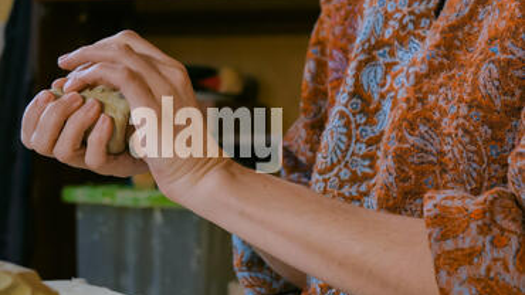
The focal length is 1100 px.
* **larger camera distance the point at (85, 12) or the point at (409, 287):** the point at (85, 12)
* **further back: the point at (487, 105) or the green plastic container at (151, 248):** the green plastic container at (151, 248)
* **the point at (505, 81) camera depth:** 1.24 m
